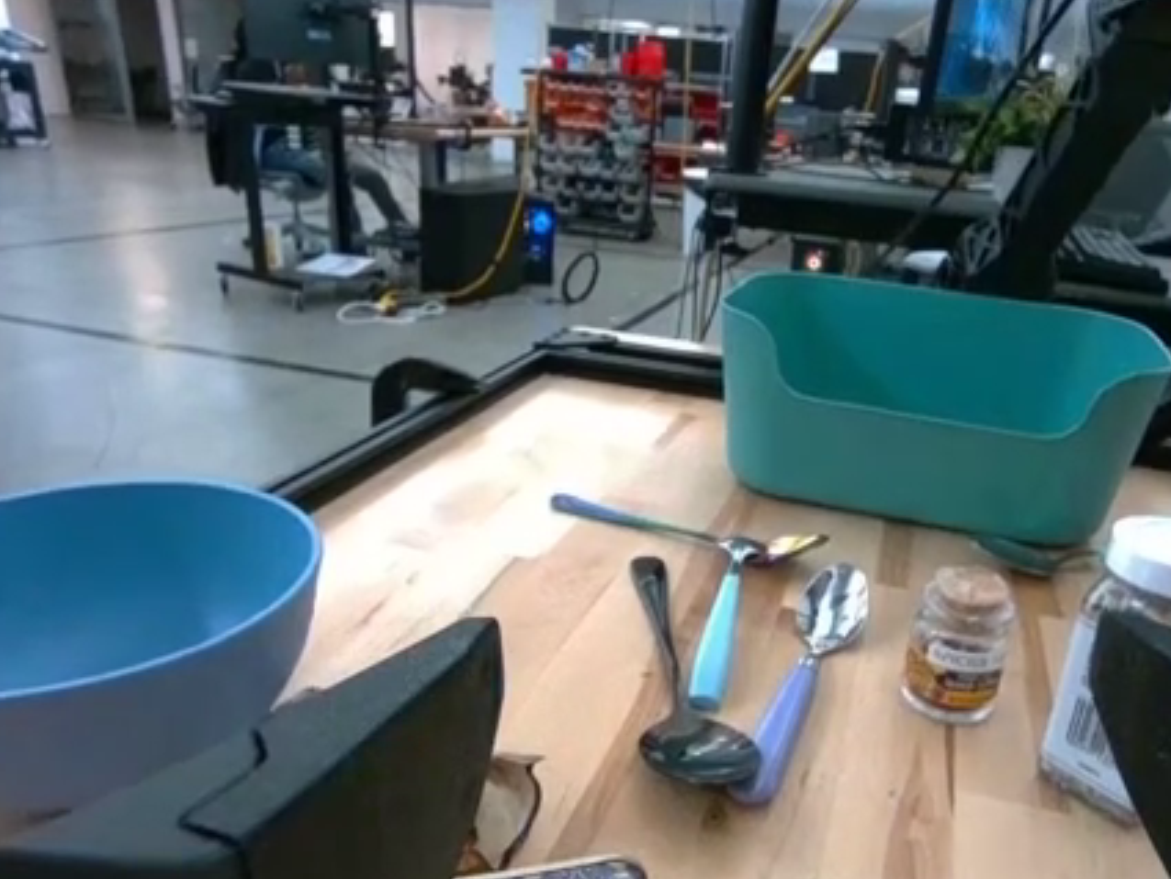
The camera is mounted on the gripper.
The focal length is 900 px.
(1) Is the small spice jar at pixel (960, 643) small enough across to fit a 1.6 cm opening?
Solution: no
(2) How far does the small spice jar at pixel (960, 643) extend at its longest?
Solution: Best guess, 6.5 cm.
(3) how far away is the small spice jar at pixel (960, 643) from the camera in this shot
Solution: Estimated at 36.0 cm.
